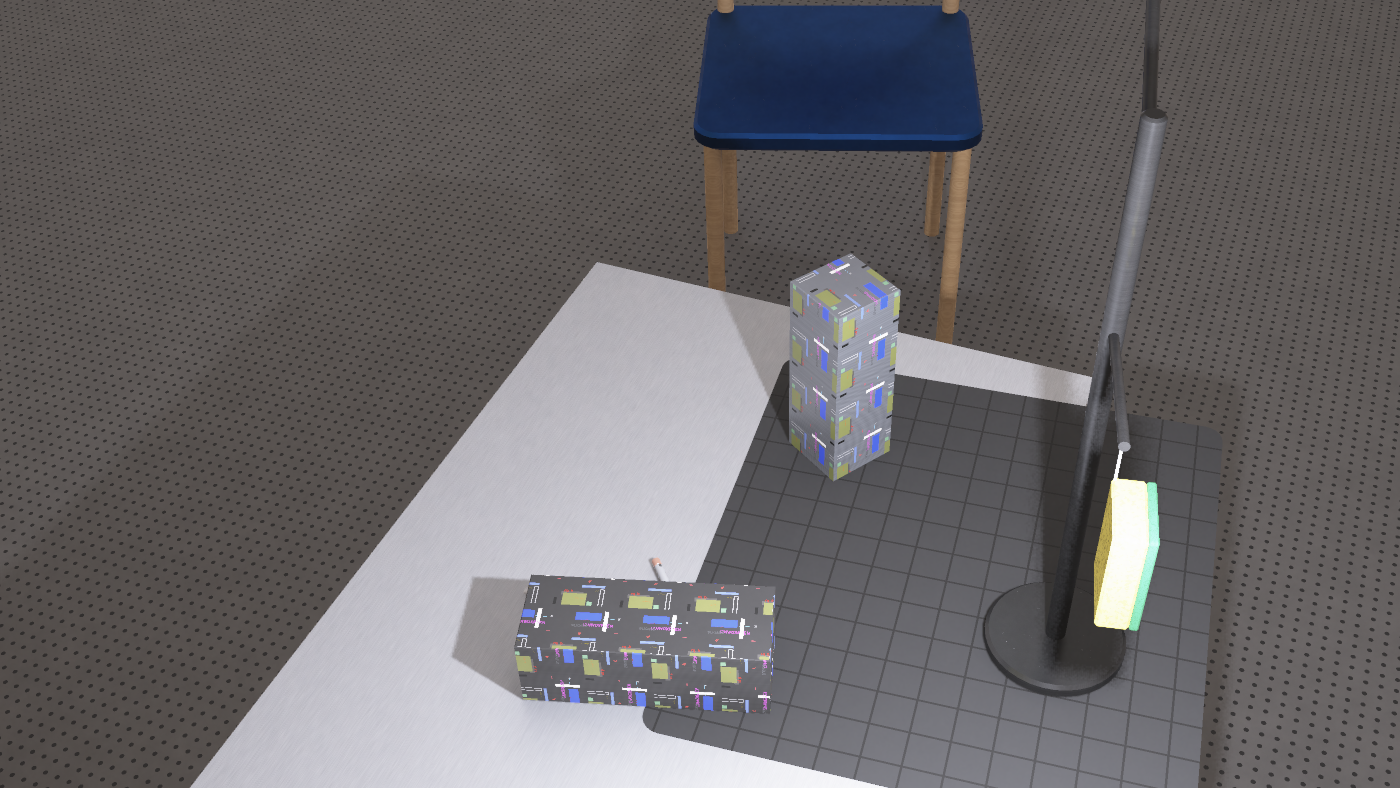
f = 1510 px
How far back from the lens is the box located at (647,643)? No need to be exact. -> 1.2 metres
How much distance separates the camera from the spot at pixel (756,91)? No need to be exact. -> 2.4 metres
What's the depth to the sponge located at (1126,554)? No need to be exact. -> 0.9 metres
